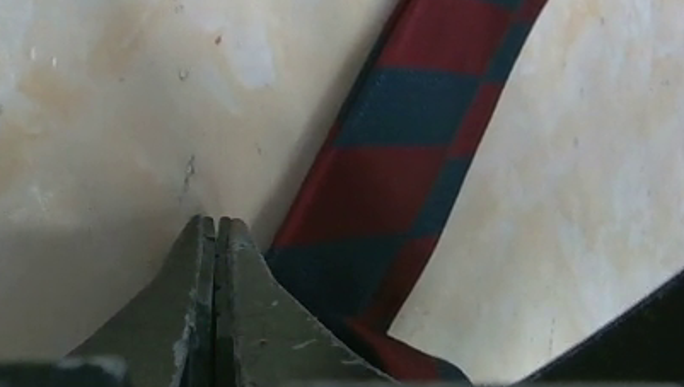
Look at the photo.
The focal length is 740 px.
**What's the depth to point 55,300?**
Approximately 5.0 inches

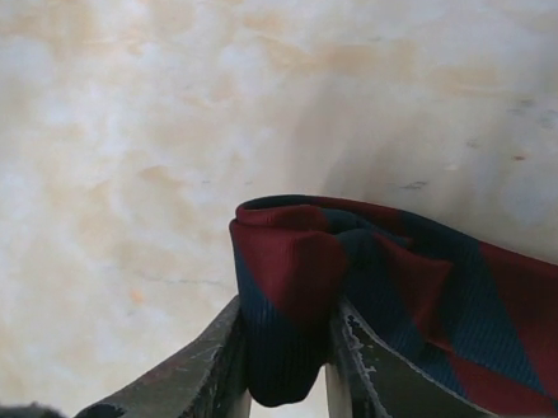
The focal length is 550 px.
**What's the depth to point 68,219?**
Approximately 9.5 inches

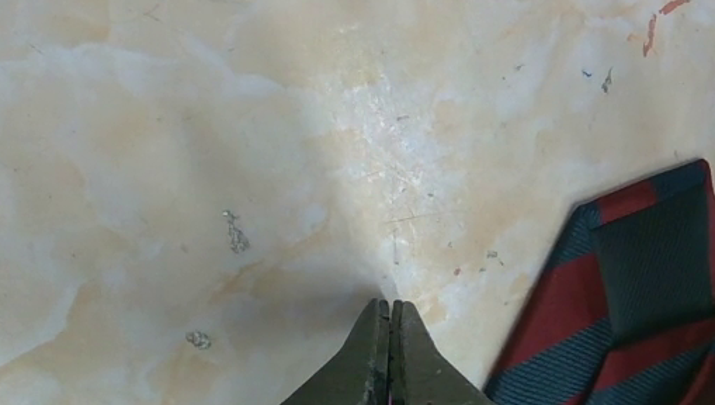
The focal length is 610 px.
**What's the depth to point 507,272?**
Approximately 6.5 inches

